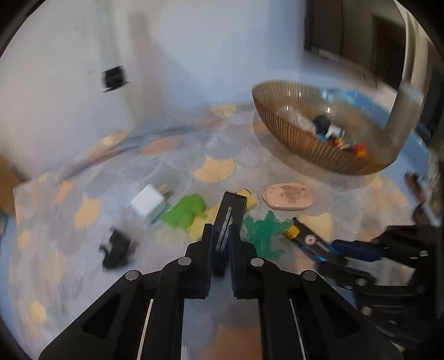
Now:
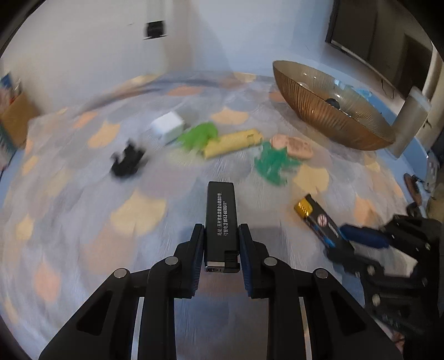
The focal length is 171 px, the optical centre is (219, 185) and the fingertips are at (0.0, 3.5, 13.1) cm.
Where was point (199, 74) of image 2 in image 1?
[172, 120]
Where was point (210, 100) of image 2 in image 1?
[190, 153]
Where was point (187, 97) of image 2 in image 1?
[164, 154]
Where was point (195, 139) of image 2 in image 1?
[180, 219]
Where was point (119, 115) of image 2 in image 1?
[97, 188]
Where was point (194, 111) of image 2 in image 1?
[174, 173]
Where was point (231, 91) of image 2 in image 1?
[211, 133]
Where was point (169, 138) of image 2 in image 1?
[153, 215]
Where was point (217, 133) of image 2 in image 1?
[203, 207]
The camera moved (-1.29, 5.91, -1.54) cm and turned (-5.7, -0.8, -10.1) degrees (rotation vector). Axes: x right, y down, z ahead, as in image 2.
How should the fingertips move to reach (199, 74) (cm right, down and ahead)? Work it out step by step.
Match in image 1: (172, 120)
Lens distortion: too large to triangulate
Depth by eye ≈ 25.5 cm
Right of the camera ≈ -3.7 cm
Down from the camera ≈ -19.6 cm
From the fingertips = (right, down, depth) - fingertips = (-3.7, -19.6, 25.5) - (0.0, 3.5, 13.1) = (-3.7, -23.1, 12.4) cm
Would the fingertips close on that exact spot? no
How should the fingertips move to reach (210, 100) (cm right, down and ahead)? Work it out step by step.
Match in image 1: (190, 153)
Lens distortion: too large to triangulate
Depth by eye ≈ 24.8 cm
Right of the camera ≈ -1.5 cm
Down from the camera ≈ -13.4 cm
From the fingertips = (right, down, depth) - fingertips = (-1.5, -13.4, 24.8) - (0.0, 3.5, 13.1) = (-1.5, -16.9, 11.7) cm
Would the fingertips close on that exact spot? no
